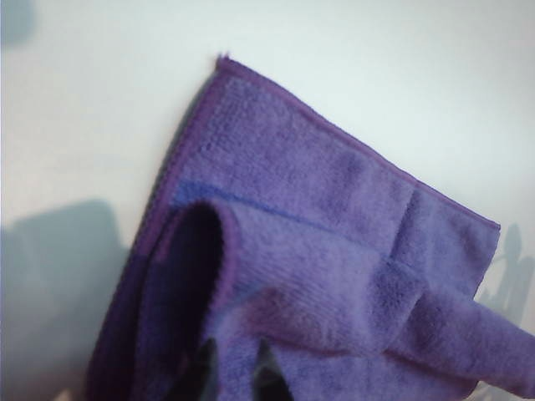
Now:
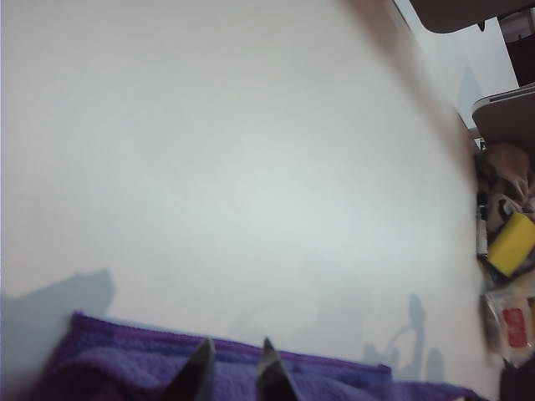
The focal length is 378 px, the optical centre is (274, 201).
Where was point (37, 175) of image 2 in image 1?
out of view
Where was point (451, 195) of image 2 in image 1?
out of view
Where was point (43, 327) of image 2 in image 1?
[193, 58]
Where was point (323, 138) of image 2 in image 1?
out of view
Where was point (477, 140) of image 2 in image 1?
out of view
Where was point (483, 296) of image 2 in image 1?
out of view
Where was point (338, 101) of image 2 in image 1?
out of view
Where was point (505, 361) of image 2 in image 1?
out of view
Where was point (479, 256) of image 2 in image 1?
out of view
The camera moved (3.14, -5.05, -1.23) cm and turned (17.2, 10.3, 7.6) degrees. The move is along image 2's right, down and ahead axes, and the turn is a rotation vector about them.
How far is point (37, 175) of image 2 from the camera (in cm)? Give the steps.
Match in image 1: out of view, so can't triangulate
Estimated depth: about 14.6 cm
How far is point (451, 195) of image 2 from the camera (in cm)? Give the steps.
Match in image 1: out of view, so can't triangulate
Estimated depth: about 60.0 cm
